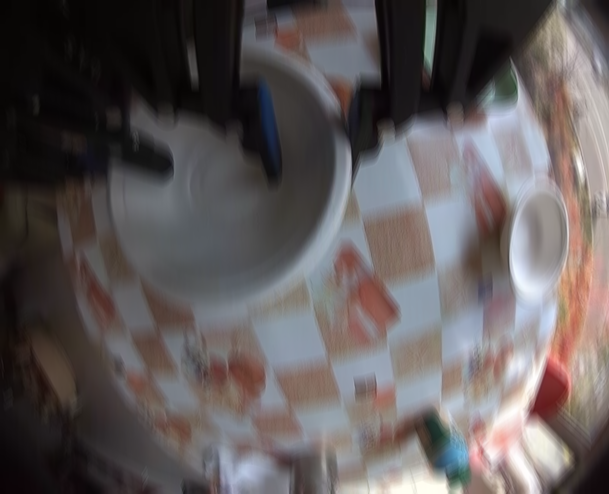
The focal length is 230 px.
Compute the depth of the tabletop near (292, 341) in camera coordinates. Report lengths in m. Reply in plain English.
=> Looks like 0.212m.
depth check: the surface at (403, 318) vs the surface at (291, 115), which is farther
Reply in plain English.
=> The surface at (403, 318), it's more distant.
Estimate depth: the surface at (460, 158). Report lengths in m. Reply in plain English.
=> The depth is 0.193m.
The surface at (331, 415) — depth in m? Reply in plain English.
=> Around 0.220m.
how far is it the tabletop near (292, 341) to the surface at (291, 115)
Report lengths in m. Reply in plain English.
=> Roughly 0.195m.
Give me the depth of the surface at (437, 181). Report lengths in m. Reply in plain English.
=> 0.195m or so.
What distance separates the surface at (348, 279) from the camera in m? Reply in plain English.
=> Estimated at 0.205m.
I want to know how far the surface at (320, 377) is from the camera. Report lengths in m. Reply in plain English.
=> The camera is 0.215m from the surface at (320, 377).
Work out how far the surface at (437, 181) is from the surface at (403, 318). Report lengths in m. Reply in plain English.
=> It comes to 0.137m.
